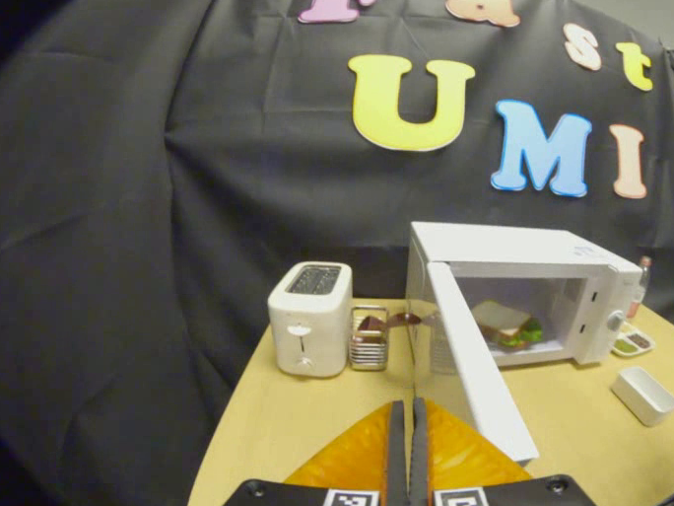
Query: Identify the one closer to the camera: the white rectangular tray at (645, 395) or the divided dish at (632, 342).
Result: That would be the white rectangular tray.
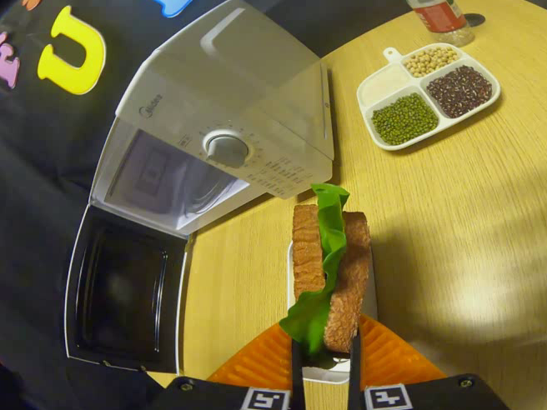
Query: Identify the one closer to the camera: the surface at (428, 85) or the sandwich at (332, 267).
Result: That would be the sandwich at (332, 267).
